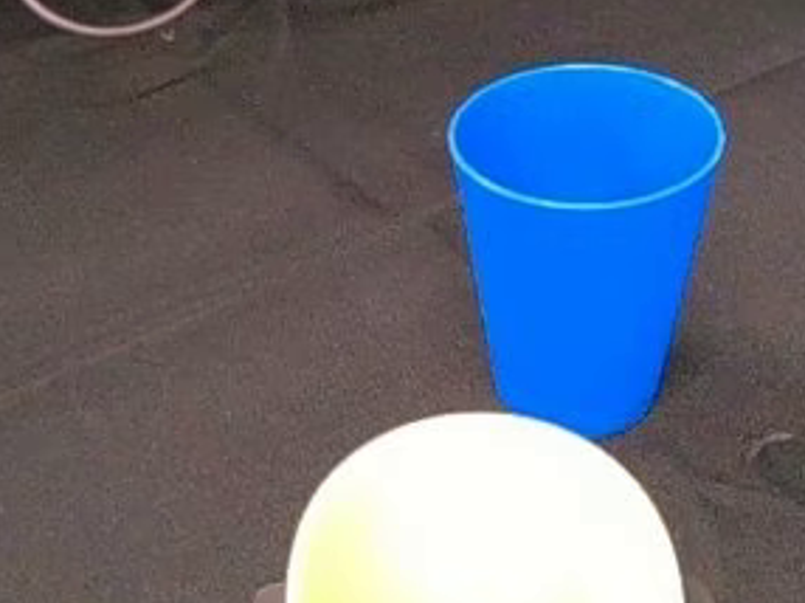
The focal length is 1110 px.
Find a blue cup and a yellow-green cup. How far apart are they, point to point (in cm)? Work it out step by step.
Blue cup: at (584, 162), depth ≈ 29.5 cm
Yellow-green cup: at (485, 576), depth ≈ 17.8 cm
Gap across the image ≈ 8.5 cm
Depth gap = 29.5 − 17.8 = 11.7 cm
Total distance = √(gap across the image² + depth gap²) = √(8.5² + 11.7²) = 14.5 cm
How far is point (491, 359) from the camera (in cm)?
29.9
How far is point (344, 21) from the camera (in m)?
0.499
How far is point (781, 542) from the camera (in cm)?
26.3
